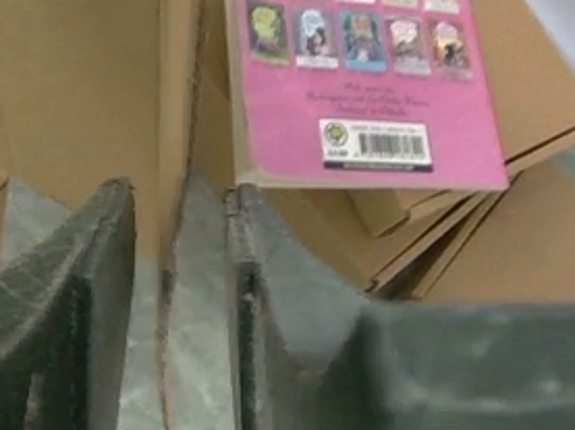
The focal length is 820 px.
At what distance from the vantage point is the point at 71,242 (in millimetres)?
111

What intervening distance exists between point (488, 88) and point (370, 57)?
0.221ft

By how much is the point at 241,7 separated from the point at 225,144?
78mm

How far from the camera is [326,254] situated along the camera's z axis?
0.41m

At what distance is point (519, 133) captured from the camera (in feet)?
1.34

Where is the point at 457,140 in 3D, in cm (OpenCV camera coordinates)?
(7.8, -3.5, 38.6)

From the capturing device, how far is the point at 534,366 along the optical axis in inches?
1.37

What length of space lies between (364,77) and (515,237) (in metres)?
0.14

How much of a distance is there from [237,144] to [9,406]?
28.6 cm

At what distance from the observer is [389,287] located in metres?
0.44

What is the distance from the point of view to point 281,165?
347 millimetres

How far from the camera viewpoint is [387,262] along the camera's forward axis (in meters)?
0.40

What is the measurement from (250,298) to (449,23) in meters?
0.34

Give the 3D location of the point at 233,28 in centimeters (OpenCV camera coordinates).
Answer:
(-2.4, -8.4, 35.9)

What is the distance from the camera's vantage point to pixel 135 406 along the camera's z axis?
1.306ft

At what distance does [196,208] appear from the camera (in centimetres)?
43.8

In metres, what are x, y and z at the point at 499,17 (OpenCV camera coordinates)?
(0.110, -0.103, 0.425)
